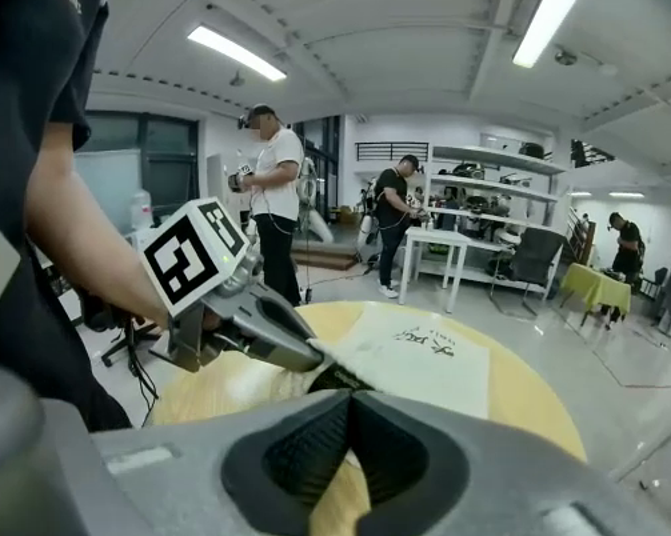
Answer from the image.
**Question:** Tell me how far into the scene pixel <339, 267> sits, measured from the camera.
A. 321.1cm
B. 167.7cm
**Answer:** A. 321.1cm

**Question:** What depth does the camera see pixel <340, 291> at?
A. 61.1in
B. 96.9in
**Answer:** B. 96.9in

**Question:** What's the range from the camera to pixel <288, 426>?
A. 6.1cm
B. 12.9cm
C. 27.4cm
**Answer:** A. 6.1cm

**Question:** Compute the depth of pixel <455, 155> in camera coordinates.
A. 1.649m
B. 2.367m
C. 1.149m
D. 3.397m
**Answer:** B. 2.367m

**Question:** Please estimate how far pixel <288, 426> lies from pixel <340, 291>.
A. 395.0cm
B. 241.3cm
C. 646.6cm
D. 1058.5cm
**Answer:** B. 241.3cm

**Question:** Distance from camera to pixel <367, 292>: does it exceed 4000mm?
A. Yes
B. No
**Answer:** B. No

